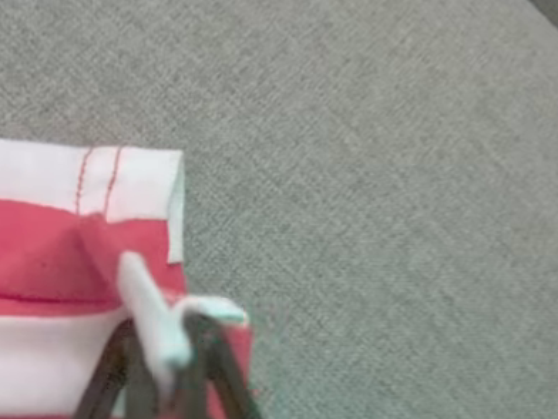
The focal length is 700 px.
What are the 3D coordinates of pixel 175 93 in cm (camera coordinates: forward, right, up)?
(18.2, -2.7, 3.0)

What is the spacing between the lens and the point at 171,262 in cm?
15.9

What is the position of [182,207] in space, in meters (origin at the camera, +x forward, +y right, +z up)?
(0.169, -0.023, 0.001)

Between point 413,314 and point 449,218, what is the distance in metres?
0.030

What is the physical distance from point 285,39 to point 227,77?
2.3 centimetres

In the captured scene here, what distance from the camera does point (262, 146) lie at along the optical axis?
18.6 centimetres

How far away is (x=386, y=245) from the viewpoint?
0.618ft

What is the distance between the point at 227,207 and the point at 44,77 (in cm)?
5.5

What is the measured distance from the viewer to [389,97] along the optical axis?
20.7 centimetres

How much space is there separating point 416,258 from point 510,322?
0.098 feet

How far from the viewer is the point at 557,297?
7.96 inches

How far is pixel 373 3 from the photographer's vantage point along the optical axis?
0.717ft

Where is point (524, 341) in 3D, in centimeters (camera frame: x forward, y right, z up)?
(19.3, 6.3, -3.5)

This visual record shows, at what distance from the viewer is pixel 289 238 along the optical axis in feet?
0.586

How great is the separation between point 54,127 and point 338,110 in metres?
0.077

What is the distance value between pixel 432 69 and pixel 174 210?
9.3 cm

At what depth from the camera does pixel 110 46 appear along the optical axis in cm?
18.1

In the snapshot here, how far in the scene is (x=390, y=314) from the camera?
0.594ft
